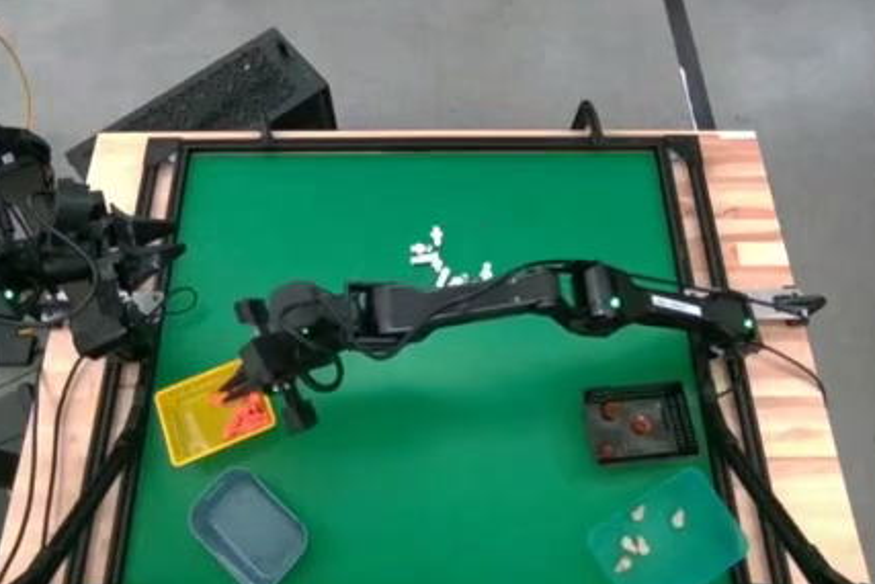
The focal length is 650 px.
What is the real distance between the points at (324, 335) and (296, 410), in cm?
10.9
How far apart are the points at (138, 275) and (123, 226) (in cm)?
7.2
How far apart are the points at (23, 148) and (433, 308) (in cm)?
56.2
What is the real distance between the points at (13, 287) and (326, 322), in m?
0.308
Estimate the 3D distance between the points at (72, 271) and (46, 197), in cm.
8.4
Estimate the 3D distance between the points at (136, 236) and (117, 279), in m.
0.089
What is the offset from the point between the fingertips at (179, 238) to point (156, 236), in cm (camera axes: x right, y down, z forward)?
-3.2, -0.2, 1.4
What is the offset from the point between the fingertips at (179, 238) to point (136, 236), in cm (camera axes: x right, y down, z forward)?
-5.3, -0.2, 0.8
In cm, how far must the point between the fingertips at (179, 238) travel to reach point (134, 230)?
5.4
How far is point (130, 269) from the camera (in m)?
0.707
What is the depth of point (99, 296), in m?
0.646
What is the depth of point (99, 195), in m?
0.759
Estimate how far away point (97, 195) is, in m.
0.758
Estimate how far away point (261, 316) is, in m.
0.813
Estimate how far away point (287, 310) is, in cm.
71.7
